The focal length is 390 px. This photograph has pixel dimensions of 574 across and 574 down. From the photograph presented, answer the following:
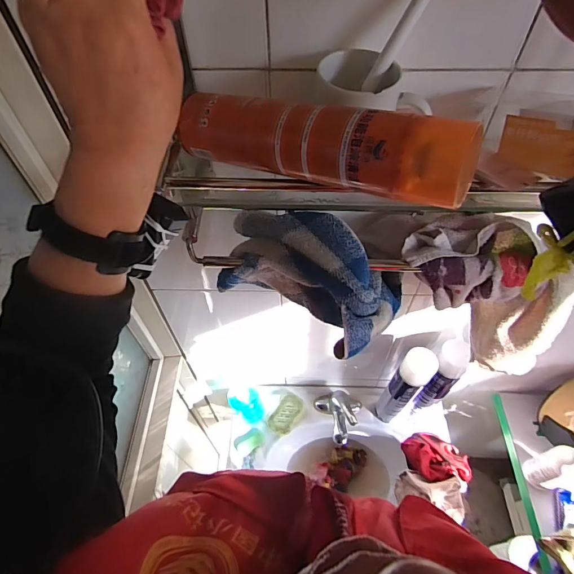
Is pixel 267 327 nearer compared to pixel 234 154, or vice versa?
pixel 234 154

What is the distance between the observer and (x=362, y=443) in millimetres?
1042

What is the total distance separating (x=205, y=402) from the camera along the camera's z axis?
3.868 feet

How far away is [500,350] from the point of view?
553 millimetres

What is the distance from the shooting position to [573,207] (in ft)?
0.767

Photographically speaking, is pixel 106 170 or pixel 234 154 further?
pixel 234 154

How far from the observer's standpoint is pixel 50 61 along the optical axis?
0.735ft

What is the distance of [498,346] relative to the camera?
55.4 centimetres

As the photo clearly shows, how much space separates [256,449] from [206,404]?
0.272 metres

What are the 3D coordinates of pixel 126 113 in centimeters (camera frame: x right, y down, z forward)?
(-9.5, -10.3, 23.0)

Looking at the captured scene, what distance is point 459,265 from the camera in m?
0.469

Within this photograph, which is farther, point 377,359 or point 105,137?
point 377,359

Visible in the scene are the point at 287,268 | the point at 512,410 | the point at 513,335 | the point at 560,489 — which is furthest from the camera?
the point at 512,410

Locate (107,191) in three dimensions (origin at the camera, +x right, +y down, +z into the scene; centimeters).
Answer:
(-11.4, -6.1, 24.6)

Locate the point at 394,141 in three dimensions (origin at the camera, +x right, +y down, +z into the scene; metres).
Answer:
(0.078, -0.106, 0.281)

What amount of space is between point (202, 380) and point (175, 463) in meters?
0.217

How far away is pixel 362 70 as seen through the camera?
14.99 inches

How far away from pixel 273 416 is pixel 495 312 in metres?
0.645

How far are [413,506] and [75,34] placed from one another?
422 mm

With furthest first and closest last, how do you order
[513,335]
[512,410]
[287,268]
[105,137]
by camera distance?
1. [512,410]
2. [513,335]
3. [287,268]
4. [105,137]

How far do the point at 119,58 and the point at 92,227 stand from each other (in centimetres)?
10.3

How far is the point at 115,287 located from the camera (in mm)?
297

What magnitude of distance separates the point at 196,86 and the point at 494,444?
1705mm
